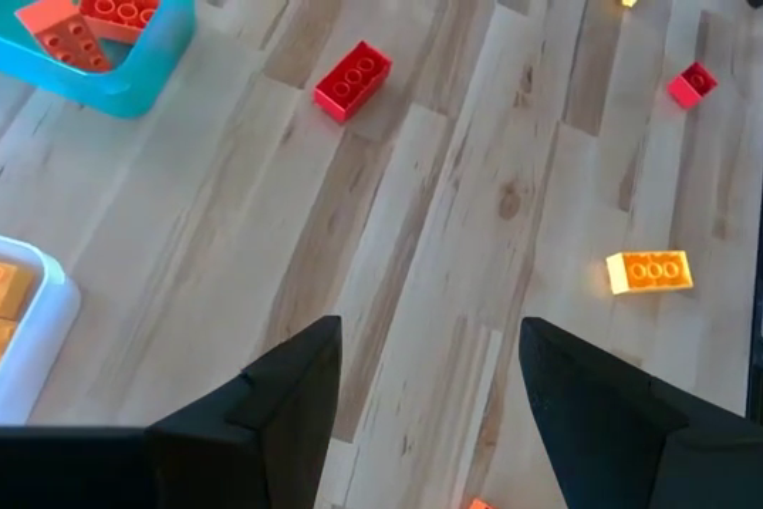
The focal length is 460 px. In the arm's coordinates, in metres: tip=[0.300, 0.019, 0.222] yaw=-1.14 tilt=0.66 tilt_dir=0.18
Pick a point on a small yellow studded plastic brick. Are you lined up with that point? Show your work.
Small yellow studded plastic brick: pixel (654, 270)
Where the gripper would land, going straight down: (349, 379)
Gap right in the picture: about 0.251 m
Gap up in the picture: about 0.089 m
Picture right, in the arm's axes = (cos(yaw), sin(yaw)) = (cos(-1.14), sin(-1.14)) = (0.418, -0.909)
Picture up, in the arm's axes = (-sin(yaw), cos(yaw)) = (0.909, 0.418)
Move = gap right * picture right + gap up * picture up = 0.251 * (0.418, -0.909) + 0.089 * (0.909, 0.418) = (0.186, -0.191) m
New position = tip + move = (0.300, 0.019) + (0.186, -0.191) = (0.486, -0.172) m
Length of the move = sqrt(0.186^2 + (-0.191)^2) = 0.267 m
Lined up (within 0.02 m)? 0.267 >= 0.02, so no
